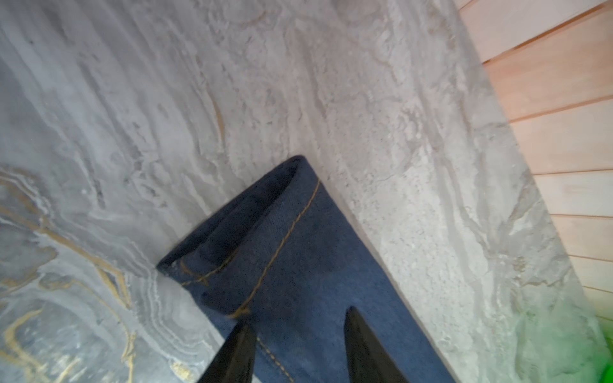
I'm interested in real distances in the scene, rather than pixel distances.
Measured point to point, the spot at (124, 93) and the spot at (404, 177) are 6.4 in apart.
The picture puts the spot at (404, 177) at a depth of 6.0 in.
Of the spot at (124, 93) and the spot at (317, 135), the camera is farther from the spot at (317, 135).
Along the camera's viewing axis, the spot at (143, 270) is 3.8 in out.
